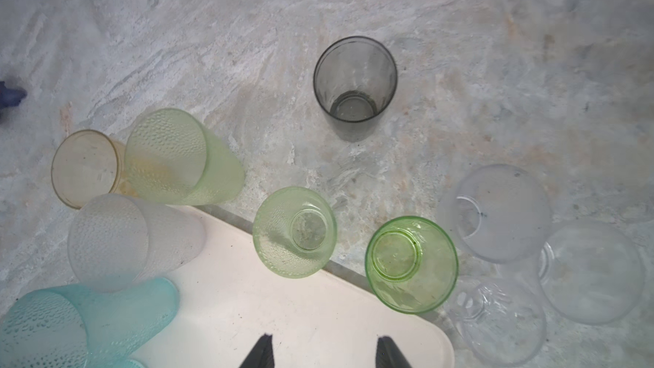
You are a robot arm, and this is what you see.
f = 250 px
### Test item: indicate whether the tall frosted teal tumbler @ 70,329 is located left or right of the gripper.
left

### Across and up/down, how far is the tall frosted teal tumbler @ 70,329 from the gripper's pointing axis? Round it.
left by 18 centimeters; down by 7 centimeters

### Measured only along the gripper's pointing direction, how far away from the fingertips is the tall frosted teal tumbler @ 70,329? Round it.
6 centimeters

